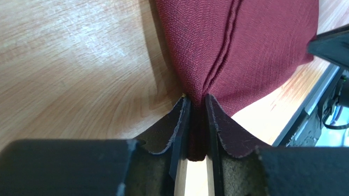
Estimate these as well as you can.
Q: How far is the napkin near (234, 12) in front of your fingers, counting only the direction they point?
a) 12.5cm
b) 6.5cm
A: b)
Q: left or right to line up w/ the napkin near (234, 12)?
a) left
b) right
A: b)
